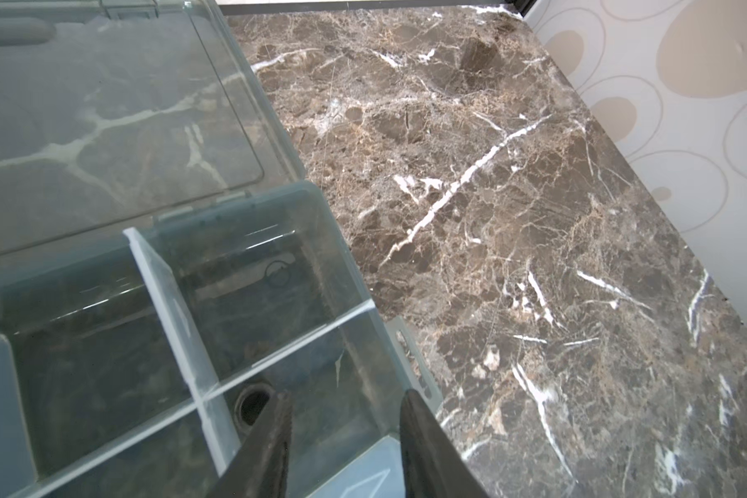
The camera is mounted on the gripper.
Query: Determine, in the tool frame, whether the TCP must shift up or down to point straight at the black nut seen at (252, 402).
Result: down
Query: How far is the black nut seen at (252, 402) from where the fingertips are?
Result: roughly 6.6 centimetres
